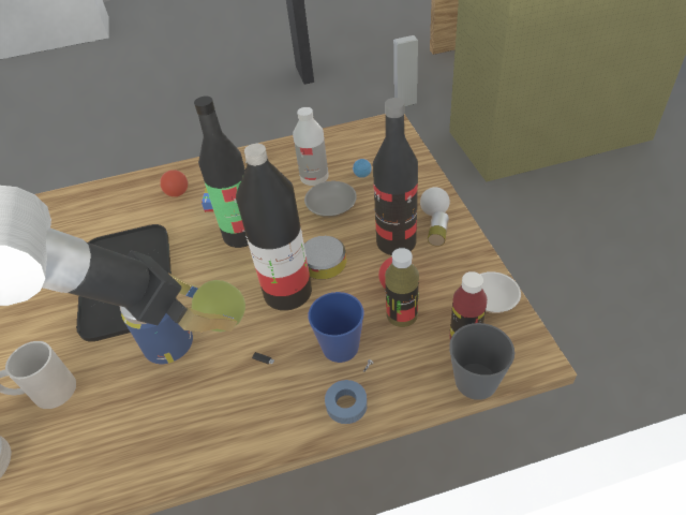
[request] Please tell me the depth of the mug at (43, 383) as seen from the camera. [m] Just the number.
[reply] 0.859
[request] Which one is farther, camera-wise: the bottle at (402, 289) or the can at (325, 256)?
[reply] can
[request] Camera distance of pixel (271, 305)? [m] Just the number.
[reply] 1.000
[request] How far away from the viewer does the bowl at (500, 292) sit? [m] Just the number.
[reply] 0.985
[request] Where along the depth axis is pixel (675, 305), counting from the camera? [m] Just the number.
[reply] 1.686
